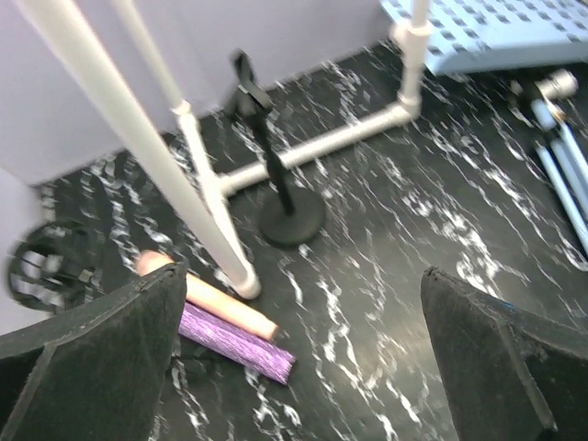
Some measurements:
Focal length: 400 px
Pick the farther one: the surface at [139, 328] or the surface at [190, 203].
The surface at [190, 203].

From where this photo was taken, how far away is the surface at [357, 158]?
670 mm.

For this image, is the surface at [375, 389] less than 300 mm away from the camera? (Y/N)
N.

